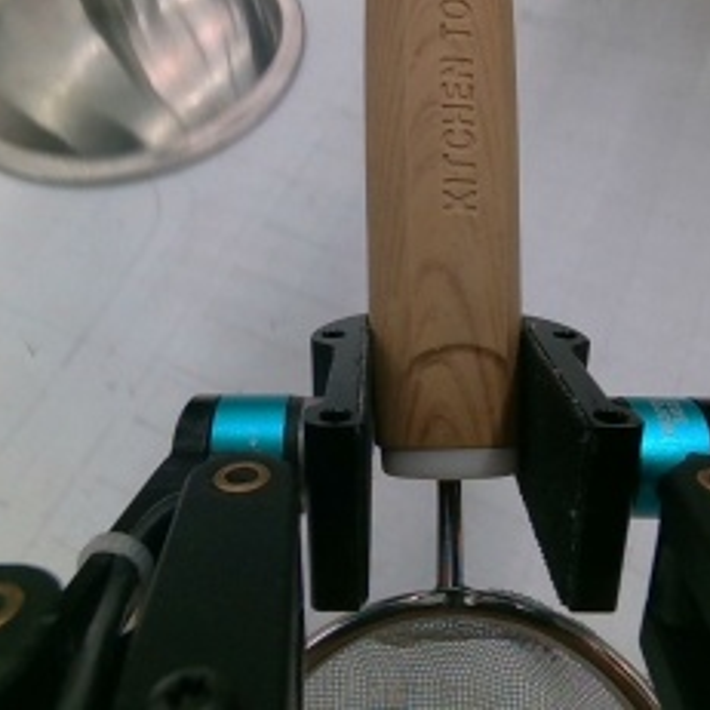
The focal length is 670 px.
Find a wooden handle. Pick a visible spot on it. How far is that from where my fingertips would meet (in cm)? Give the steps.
Where the fingertips would meet: at (435, 385), depth ≈ 11.4 cm
Wooden handle: at (437, 13), depth ≈ 9.3 cm
Forward = object depth − fingertip depth = 9.3 − 11.4 = -2.1 cm
Right of the fingertips ≈ -0.1 cm
Down from the fingertips ≈ -5.3 cm
Distance = √(forward² + right² + down²) = √((-2.1)² + (-0.1)² + (-5.3)²) = 5.7 cm
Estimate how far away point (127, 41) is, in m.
0.265
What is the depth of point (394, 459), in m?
0.097
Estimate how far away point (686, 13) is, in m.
0.278
